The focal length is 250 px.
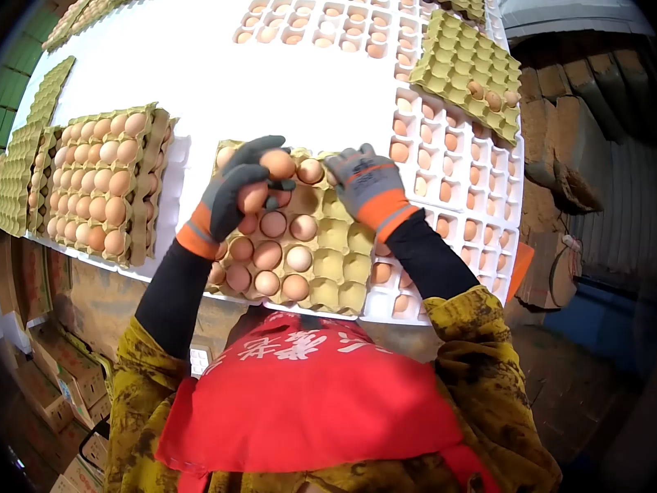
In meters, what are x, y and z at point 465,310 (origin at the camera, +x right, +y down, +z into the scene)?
(0.162, 0.075, 0.262)

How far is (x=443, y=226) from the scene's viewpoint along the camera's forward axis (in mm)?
495

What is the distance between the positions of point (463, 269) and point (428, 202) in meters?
0.201

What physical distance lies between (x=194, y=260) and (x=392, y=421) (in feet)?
0.931

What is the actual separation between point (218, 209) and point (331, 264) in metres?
0.233

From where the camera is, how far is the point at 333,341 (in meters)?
0.277

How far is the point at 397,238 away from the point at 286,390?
21.2 cm

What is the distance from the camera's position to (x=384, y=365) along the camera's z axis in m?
0.230

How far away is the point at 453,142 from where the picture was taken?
0.481 m

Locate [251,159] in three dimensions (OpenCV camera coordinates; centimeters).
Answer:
(-10.2, -11.4, 31.1)

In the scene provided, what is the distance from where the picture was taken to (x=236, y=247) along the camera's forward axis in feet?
1.343

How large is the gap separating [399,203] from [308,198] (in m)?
0.174

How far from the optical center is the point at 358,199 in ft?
1.039

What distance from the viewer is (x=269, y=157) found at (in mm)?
313

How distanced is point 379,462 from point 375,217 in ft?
0.845

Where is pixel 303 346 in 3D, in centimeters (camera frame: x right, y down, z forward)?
(-2.9, 11.1, 26.6)

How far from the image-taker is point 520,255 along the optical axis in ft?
4.744

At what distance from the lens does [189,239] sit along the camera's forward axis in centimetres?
27.3
